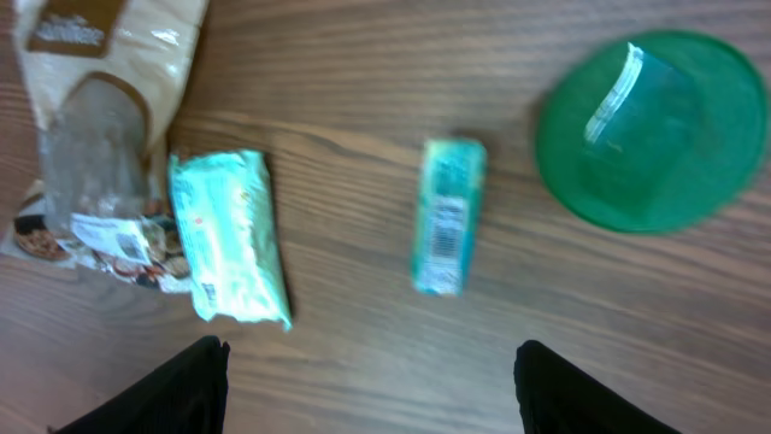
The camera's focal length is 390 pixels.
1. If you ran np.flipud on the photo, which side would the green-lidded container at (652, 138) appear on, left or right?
Right.
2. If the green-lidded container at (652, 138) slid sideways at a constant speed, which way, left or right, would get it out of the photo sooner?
Right.
